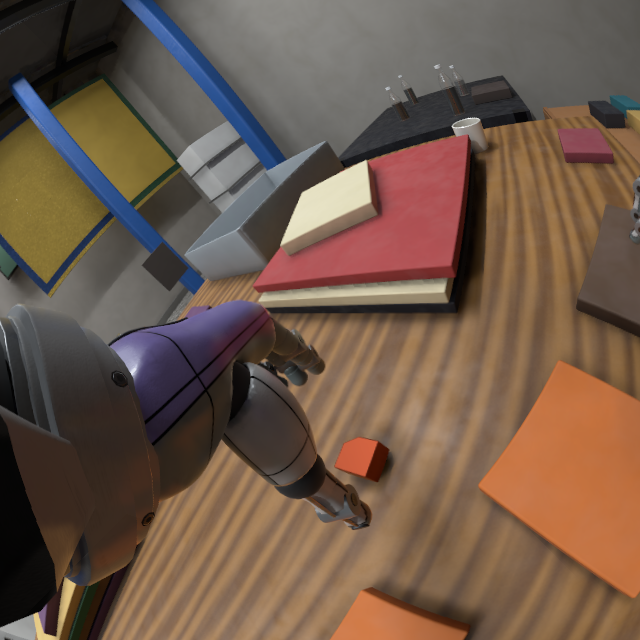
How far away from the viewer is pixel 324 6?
138.2 cm

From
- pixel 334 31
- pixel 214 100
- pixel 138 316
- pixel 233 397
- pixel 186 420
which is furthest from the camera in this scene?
pixel 138 316

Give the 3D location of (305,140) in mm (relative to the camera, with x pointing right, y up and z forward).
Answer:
(-161, 1993, 2759)

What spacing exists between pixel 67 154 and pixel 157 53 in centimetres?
183.0

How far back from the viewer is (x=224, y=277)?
1018mm

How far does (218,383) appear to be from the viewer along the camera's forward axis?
0.072 metres

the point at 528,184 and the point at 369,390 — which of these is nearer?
the point at 369,390

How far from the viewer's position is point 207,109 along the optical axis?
108.38 inches

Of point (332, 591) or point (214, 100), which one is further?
point (214, 100)

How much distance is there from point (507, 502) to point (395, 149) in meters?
1.485

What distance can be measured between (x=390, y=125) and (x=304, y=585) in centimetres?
205.5

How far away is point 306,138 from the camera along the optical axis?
2731 mm

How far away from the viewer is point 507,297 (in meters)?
0.347

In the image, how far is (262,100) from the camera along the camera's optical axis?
2.464 meters

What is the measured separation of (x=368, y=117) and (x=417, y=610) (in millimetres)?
3078

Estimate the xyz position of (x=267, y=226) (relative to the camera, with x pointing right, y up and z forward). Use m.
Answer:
(-0.157, 0.279, 0.817)

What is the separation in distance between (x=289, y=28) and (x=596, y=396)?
10.403ft

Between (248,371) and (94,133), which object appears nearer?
(248,371)

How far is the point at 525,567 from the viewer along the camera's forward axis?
0.144 meters

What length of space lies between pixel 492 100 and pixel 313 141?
2161 millimetres

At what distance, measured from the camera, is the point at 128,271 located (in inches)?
137.24

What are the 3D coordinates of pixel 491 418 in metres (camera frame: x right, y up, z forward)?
(0.191, -0.110, 0.268)

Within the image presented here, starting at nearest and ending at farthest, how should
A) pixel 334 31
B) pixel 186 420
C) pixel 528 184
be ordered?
pixel 186 420, pixel 528 184, pixel 334 31
